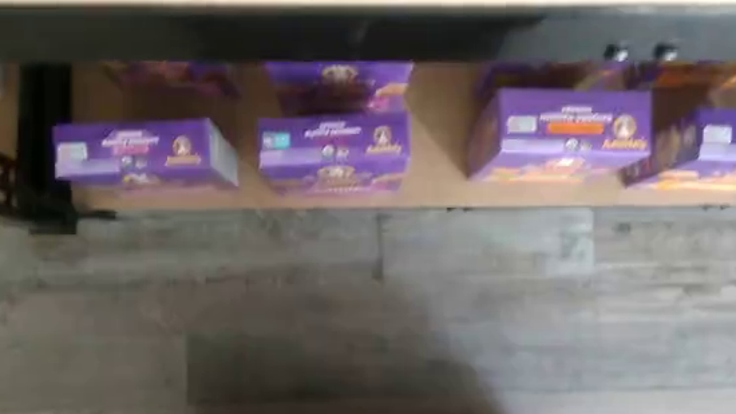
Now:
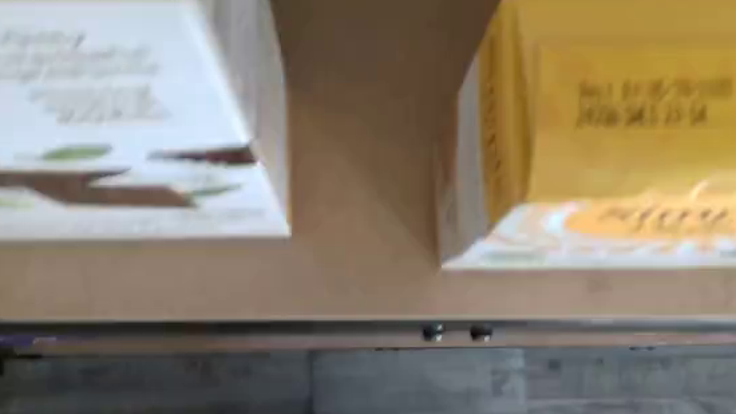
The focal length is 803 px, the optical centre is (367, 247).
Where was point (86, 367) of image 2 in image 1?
[157, 228]
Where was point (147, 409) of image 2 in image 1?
[219, 269]
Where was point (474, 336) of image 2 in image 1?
[658, 53]
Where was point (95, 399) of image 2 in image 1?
[167, 259]
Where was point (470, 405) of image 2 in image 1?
[538, 267]
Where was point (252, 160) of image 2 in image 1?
out of view
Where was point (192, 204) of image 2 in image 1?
out of view
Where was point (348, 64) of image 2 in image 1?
out of view
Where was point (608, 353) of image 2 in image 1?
[678, 216]
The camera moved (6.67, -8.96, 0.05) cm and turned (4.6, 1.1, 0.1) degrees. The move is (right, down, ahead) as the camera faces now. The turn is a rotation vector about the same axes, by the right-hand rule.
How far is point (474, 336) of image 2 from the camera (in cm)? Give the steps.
In image 1: (658, 53)
Lens distortion: small
Without the rotation = (658, 53) rotated by (-4.6, -1.1, -0.1) degrees = (636, 121)
Shift in y = 121 - 336 = -215 px
Pixels from centre = 121 - 247 = -126 px
Depth = (focal length × move down - pixels from centre × move ahead) / shift = (803 × (-8.96) - (-126) × 0.05) / (-215) = (-7194.88 - (-6.3)) / (-215) = -7188.58 / (-215) = 33.4 cm
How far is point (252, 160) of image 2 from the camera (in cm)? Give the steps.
In image 1: out of view, so can't triangulate
Depth ≈ 17.8 cm
